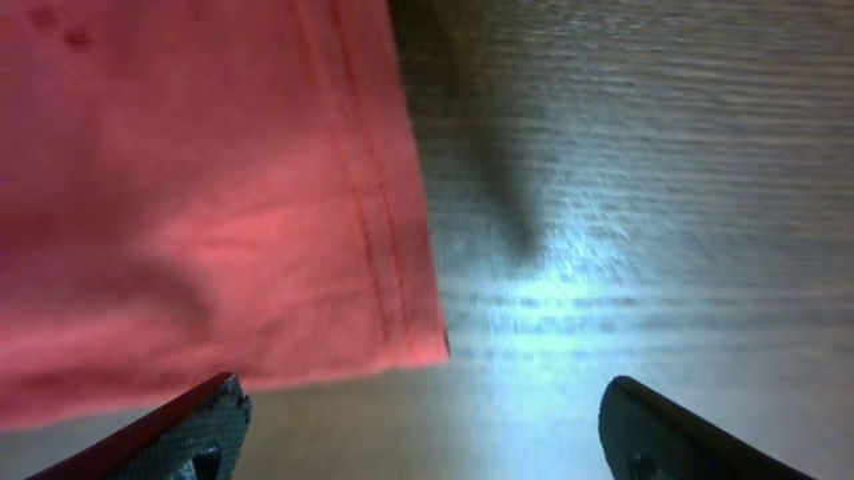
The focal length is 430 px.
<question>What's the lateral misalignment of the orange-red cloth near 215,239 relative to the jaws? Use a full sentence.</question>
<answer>The side offset from the fingertips to the orange-red cloth near 215,239 works out to 1.9in to the left.</answer>
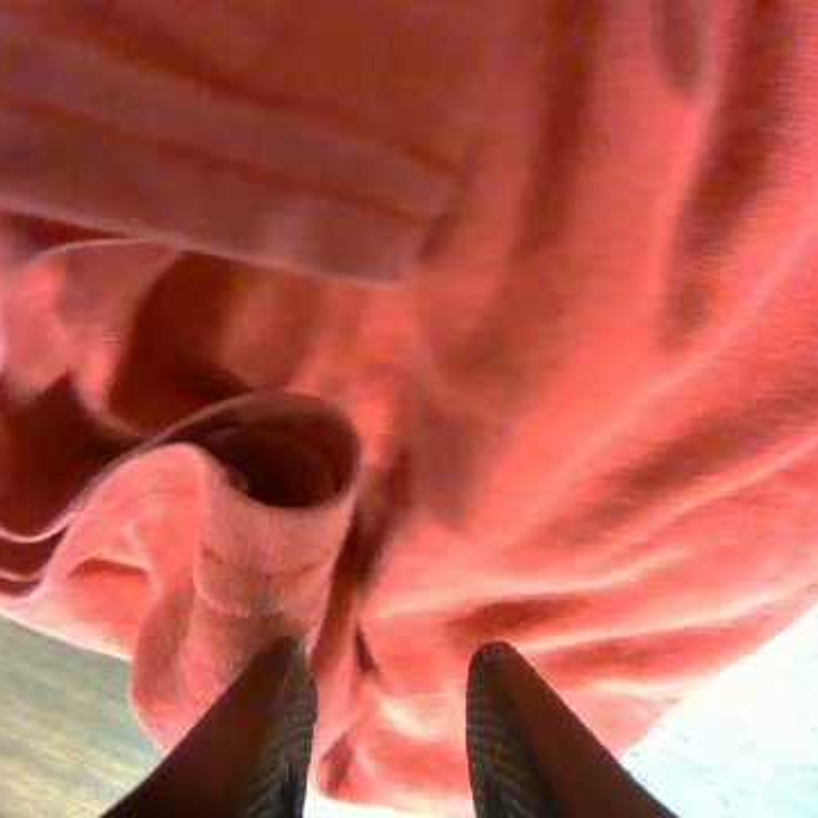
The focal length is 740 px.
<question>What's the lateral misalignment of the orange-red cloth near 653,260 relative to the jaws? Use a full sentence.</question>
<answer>The side offset from the fingertips to the orange-red cloth near 653,260 works out to 1.4in to the right.</answer>
